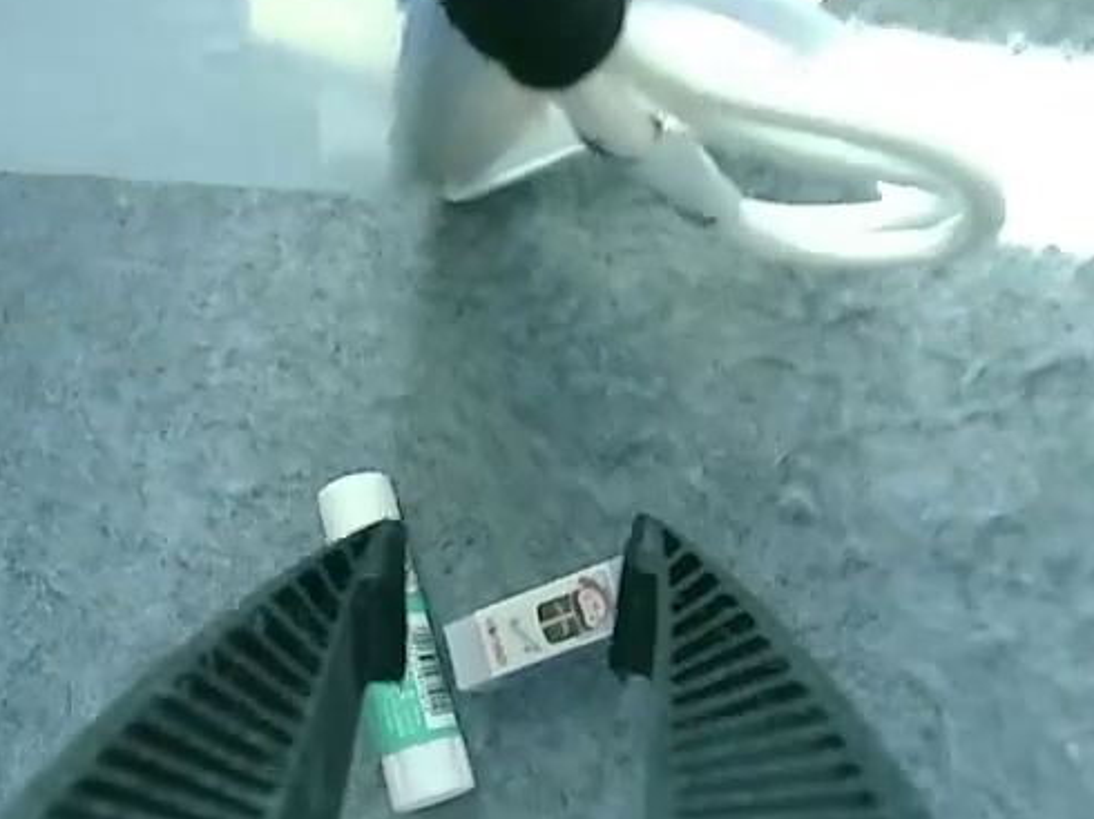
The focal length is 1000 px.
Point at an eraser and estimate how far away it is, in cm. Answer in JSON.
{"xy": [539, 623], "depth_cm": 22.8}
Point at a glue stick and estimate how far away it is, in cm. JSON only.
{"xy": [418, 721], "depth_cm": 23.2}
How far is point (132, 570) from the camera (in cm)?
30.1
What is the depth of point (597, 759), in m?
0.228
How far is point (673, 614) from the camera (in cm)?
10.7
